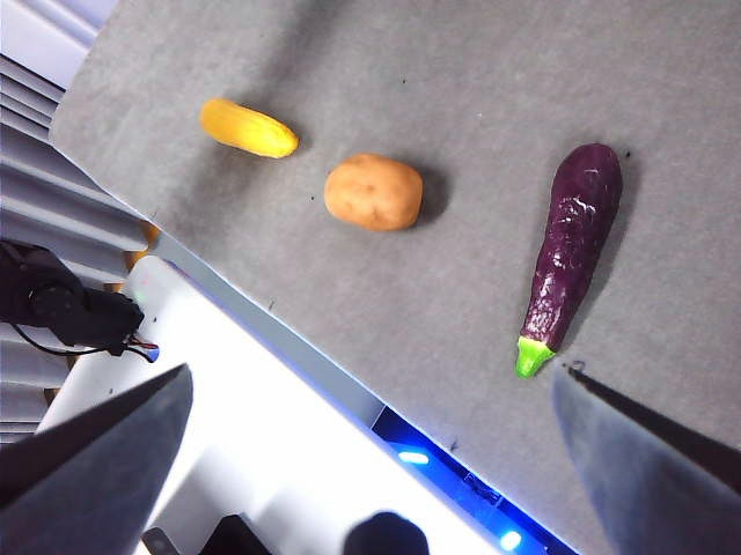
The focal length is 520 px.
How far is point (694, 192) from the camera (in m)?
0.354
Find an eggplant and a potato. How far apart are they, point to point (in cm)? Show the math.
Eggplant: at (587, 182), depth ≈ 35.0 cm
Potato: at (372, 191), depth ≈ 41.2 cm
Gap across the image ≈ 14.5 cm
Depth gap = 41.2 - 35.0 = 6.2 cm
Total distance = sqrt(gap across the image^2 + depth gap^2) = sqrt(14.5^2 + 6.2^2) = 15.8 cm
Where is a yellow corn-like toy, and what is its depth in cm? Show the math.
Location: (233, 124)
Edge pixels: (241, 149), (255, 111)
Span in pixels = sqrt((255 - 241)^2 + (149 - 111)^2) = 40 px
Physical span ≈ 4.1 cm
Distance = focal length * physical span / span in pixels = 520 * 4.1 / 40 = 53.3 cm
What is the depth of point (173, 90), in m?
0.656
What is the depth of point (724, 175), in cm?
34.8
